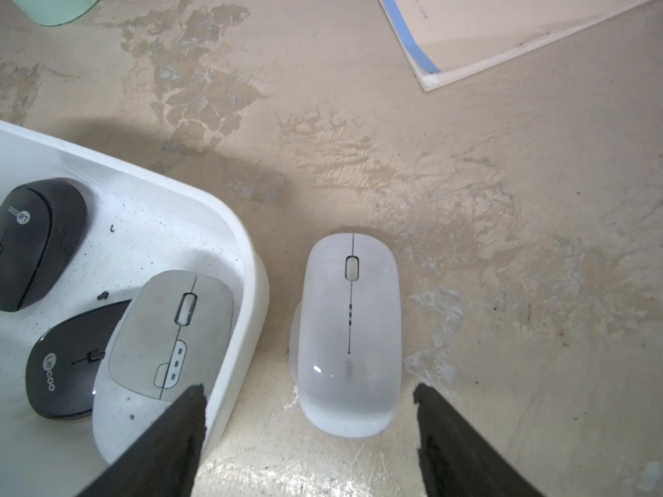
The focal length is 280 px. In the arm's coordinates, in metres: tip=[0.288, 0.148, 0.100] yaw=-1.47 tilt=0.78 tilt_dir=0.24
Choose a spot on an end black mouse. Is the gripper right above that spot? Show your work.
End black mouse: pixel (37, 228)
Where the gripper would land: (326, 382)
Offset right in the picture ≈ -0.203 m
Offset up in the picture ≈ 0.089 m
Picture right, in the arm's axes = (cos(yaw), sin(yaw)) = (cos(-1.47), sin(-1.47)) = (0.101, -0.995)
Picture up, in the arm's axes = (-sin(yaw), cos(yaw)) = (0.995, 0.101)
Move = offset right × picture right + offset up × picture up = -0.203 × (0.101, -0.995) + 0.089 × (0.995, 0.101) = (0.068, 0.211) m
Goal = tip + move = (0.288, 0.148) + (0.068, 0.211) = (0.356, 0.359) m
Distance to move = √(0.068² + 0.211²) = 0.222 m
Lined up (within 0.02 m)? 0.222 ≥ 0.02, so no
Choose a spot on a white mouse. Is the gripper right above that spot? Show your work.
White mouse: pixel (346, 319)
Where the gripper would land: (326, 382)
Offset right in the picture ≈ 0.012 m
Offset up in the picture ≈ 0.030 m
Picture right, in the arm's axes = (cos(yaw), sin(yaw)) = (cos(-1.47), sin(-1.47)) = (0.101, -0.995)
Picture up, in the arm's axes = (-sin(yaw), cos(yaw)) = (0.995, 0.101)
Move = offset right × picture right + offset up × picture up = 0.012 × (0.101, -0.995) + 0.030 × (0.995, 0.101) = (0.031, -0.009) m
Goal = tip + move = (0.288, 0.148) + (0.031, -0.009) = (0.319, 0.139) m
Distance to move = √(0.031² + (-0.009)²) = 0.032 m
Lined up (within 0.02 m)? 0.032 ≥ 0.02, so no
